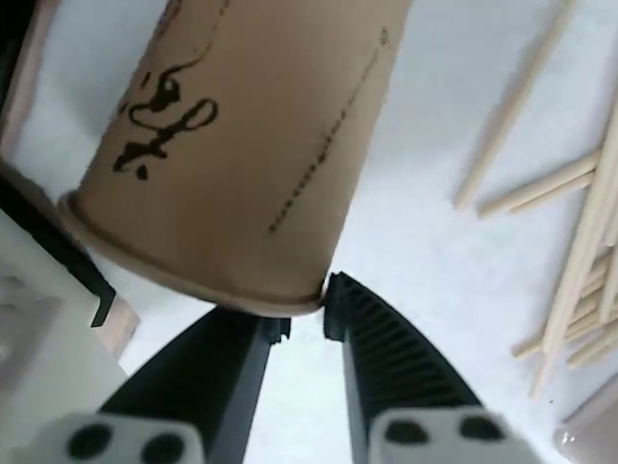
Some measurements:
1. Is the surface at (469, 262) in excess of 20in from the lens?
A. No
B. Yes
A. No
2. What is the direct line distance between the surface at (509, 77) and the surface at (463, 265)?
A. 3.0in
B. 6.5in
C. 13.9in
A. 3.0in
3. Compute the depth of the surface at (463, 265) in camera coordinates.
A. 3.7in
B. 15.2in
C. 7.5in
C. 7.5in
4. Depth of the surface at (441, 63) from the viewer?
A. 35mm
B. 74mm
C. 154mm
C. 154mm
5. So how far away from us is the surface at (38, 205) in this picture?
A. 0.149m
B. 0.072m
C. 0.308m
A. 0.149m
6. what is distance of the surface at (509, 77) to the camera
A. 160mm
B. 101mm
A. 160mm
